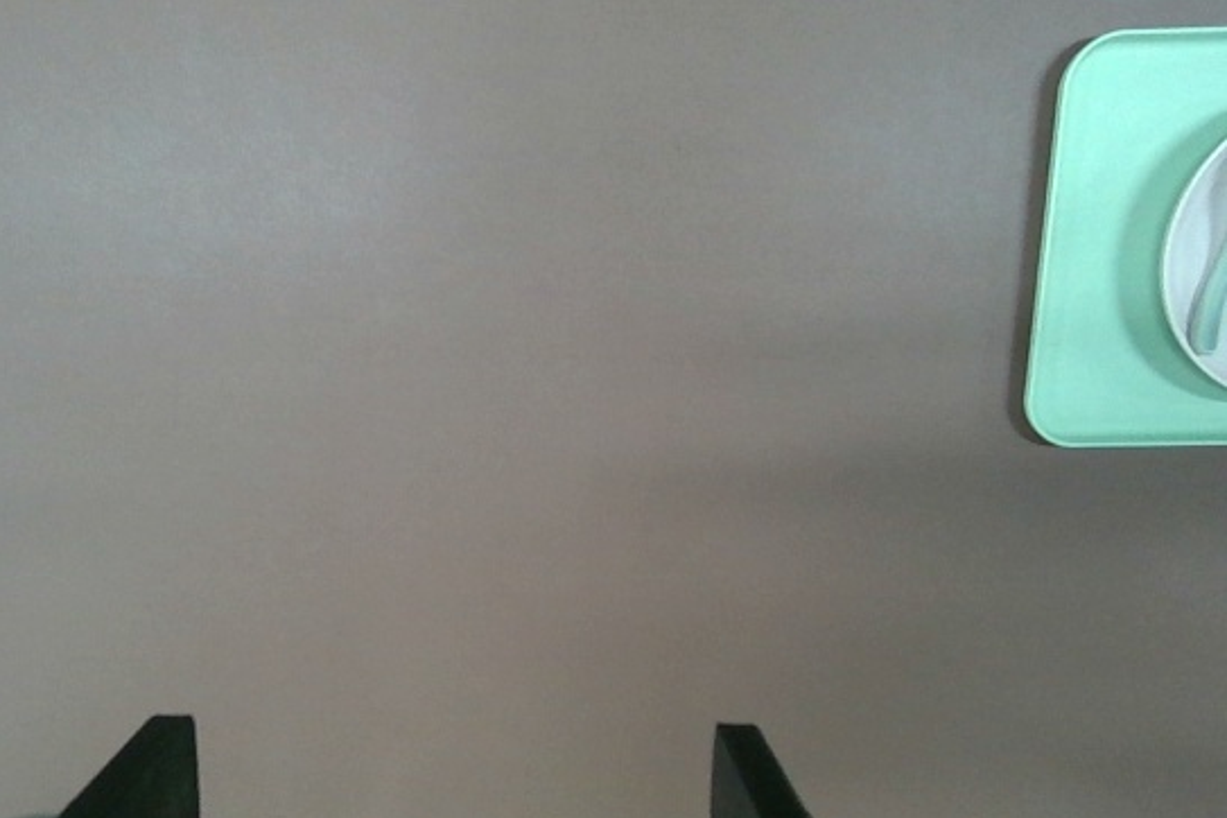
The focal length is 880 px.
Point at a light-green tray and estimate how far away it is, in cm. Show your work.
Position in the image: (1144, 91)
Endpoints: (1125, 32), (1125, 446)
Apparent size = 446 - 32 = 414 px
True size ~ 26.9 cm
Distance from the camera = focal length * true size / apparent size = 880 * 26.9 / 414 = 57.2 cm
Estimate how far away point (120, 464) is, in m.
0.62
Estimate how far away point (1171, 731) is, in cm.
64.9
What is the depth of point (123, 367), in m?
0.61
